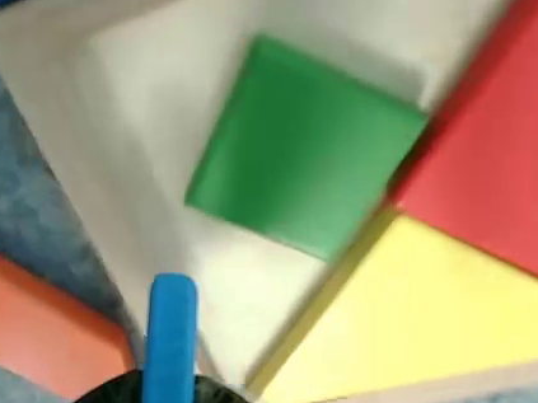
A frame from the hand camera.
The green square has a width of 37 mm.
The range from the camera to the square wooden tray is 116 mm.
